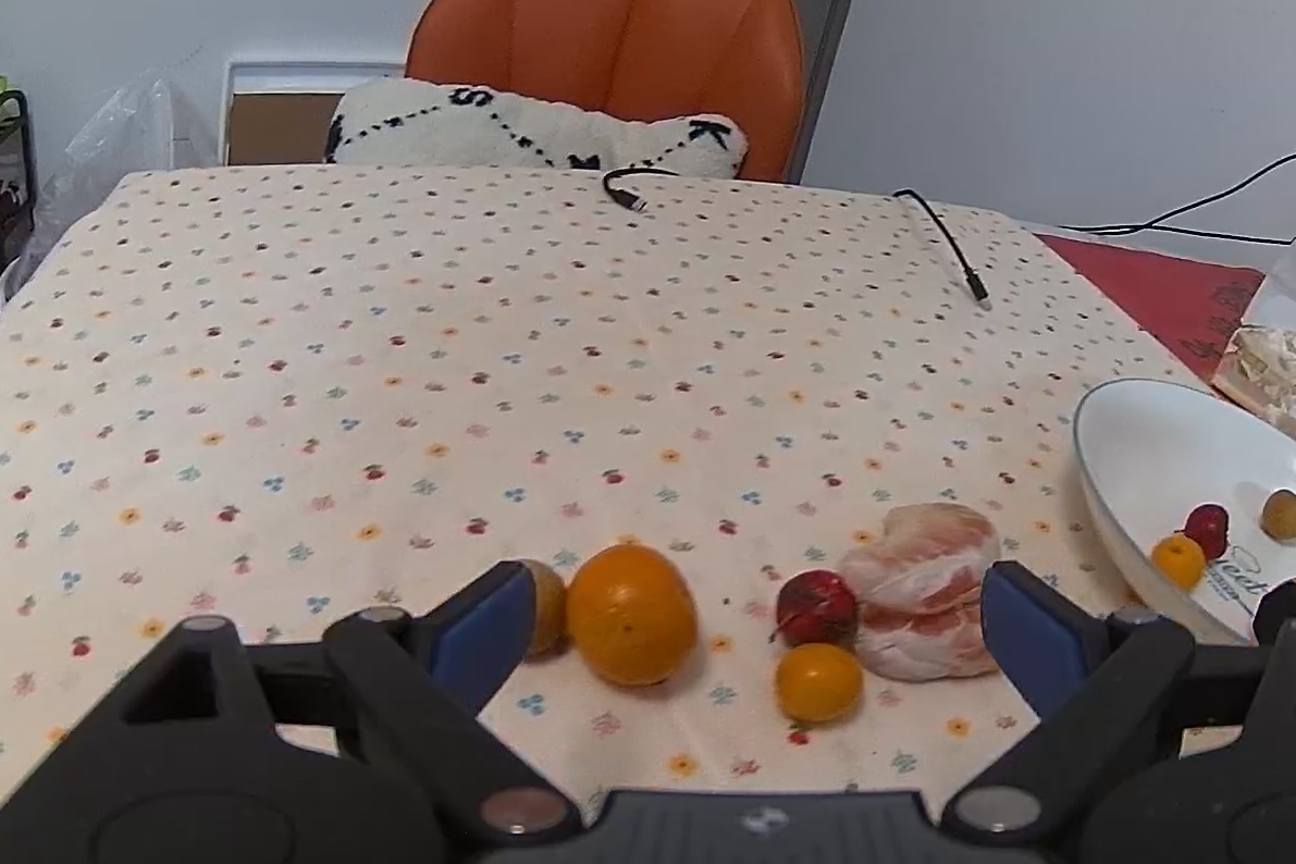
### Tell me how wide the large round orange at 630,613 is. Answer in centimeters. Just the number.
3.7

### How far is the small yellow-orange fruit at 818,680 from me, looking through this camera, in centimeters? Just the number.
21.9

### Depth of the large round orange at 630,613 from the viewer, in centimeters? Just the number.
20.7

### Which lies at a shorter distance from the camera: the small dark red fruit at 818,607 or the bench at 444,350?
small dark red fruit

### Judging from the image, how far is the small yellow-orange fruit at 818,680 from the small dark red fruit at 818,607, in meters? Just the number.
0.026

